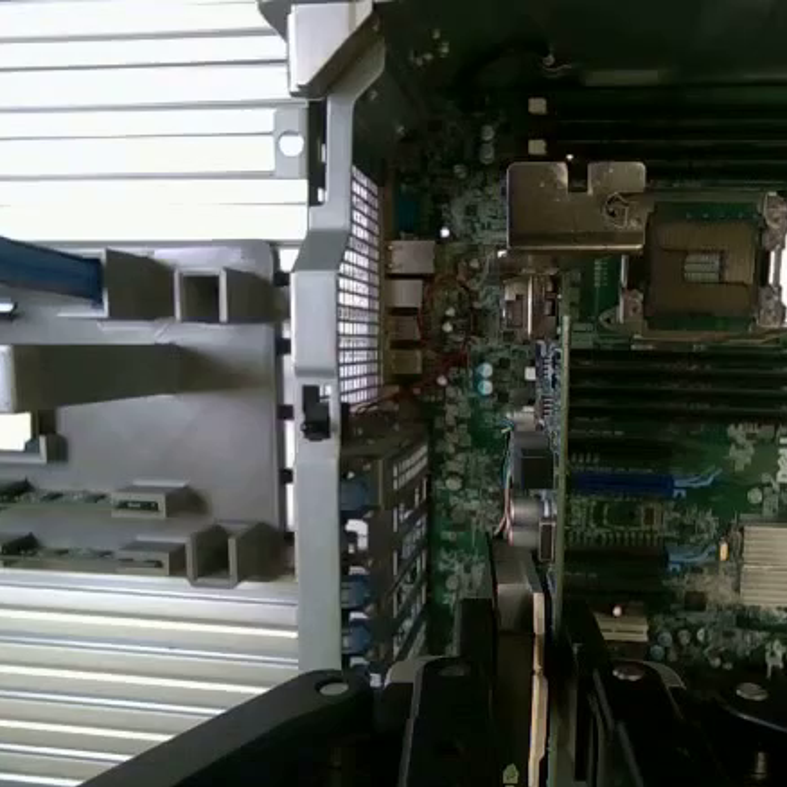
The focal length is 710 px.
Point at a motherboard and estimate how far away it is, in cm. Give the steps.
Position in the image: (716, 372)
Opposite edges: (680, 664), (700, 104)
Apparent size = √((700 - 680)² + (664 - 104)²) = 560 px
Actual size ≈ 30.0 cm
Distance from the camera = focal length × actual size / apparent size = 710 × 30.0 / 560 = 38.0 cm
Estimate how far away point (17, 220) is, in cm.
43.7
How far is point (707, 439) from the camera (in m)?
0.38
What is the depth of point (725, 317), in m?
0.37
